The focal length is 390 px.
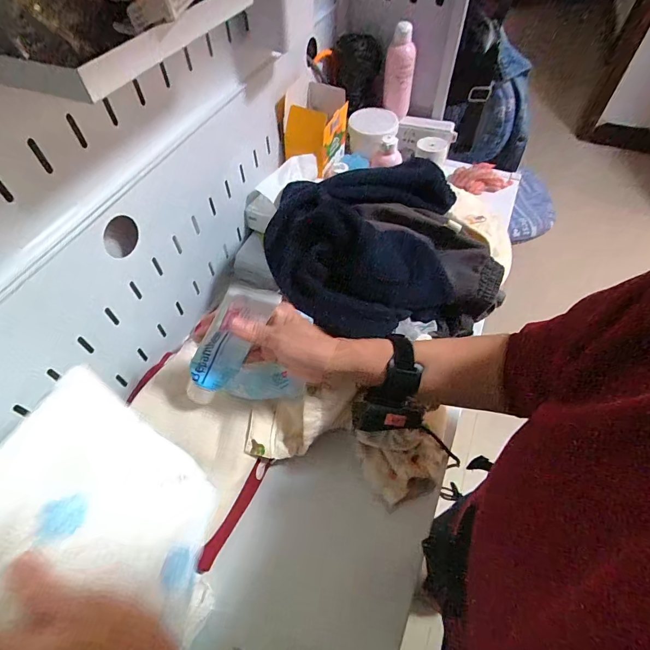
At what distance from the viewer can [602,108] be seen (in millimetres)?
1975

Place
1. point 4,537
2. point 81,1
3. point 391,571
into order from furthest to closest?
1. point 391,571
2. point 81,1
3. point 4,537

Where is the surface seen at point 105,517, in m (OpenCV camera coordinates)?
(-0.154, 0.135, 0.271)

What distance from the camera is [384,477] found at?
1.449 ft

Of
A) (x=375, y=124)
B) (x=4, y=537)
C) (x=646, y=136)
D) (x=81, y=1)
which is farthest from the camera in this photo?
(x=646, y=136)

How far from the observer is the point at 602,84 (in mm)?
1777

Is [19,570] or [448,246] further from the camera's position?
[448,246]

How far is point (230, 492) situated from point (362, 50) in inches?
27.98

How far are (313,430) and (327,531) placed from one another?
0.549ft

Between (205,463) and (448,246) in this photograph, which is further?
(448,246)

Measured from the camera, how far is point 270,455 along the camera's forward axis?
449 mm

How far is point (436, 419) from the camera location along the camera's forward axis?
51.1 centimetres

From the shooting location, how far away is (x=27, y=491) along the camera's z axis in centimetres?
23.6

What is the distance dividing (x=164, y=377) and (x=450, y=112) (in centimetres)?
76.3

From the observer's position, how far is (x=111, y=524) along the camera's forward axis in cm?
27.2

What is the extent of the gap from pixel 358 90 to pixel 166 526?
74.4 cm

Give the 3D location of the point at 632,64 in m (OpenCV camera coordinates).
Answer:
(1.385, -1.173, 1.743)

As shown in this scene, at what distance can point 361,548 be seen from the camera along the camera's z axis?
50.4cm

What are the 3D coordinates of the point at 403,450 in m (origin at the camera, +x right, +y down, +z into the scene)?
(0.091, 0.146, 0.448)

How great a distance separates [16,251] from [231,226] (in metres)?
0.283

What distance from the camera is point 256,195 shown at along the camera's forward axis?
0.590 metres

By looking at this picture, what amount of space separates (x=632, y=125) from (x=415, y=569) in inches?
101.91
